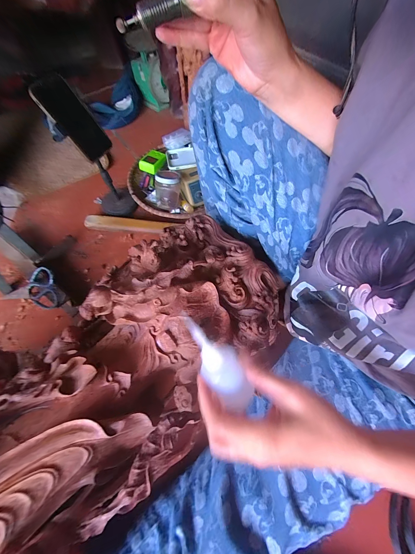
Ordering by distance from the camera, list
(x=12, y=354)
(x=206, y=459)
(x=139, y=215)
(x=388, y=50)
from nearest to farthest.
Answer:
(x=388, y=50) < (x=206, y=459) < (x=12, y=354) < (x=139, y=215)

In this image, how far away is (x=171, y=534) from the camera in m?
0.318

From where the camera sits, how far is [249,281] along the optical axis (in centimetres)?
39.6

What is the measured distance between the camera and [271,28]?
202 millimetres

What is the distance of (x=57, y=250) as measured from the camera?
24.92 inches

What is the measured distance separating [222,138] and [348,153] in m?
0.148

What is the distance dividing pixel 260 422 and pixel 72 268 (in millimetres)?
607

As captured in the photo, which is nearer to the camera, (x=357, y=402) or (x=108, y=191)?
(x=357, y=402)

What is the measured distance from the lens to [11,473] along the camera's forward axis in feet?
0.754

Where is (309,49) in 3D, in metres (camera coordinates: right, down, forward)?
(0.216, -0.481, 0.494)

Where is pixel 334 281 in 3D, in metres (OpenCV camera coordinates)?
(0.171, 0.006, 0.315)

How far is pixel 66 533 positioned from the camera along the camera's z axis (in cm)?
21.6

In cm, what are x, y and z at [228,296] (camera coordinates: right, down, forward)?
(3.5, 3.2, 39.1)

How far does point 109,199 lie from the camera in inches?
27.76

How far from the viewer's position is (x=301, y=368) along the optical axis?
0.374 metres

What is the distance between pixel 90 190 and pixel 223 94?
62.4cm

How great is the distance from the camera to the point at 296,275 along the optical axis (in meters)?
0.351

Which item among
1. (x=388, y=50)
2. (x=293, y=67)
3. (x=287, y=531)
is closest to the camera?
(x=388, y=50)

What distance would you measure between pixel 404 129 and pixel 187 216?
0.534 metres

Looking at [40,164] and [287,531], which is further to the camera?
[40,164]

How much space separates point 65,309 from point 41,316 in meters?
0.060

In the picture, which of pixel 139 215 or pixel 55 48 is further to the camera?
pixel 55 48

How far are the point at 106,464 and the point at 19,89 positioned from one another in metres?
1.257
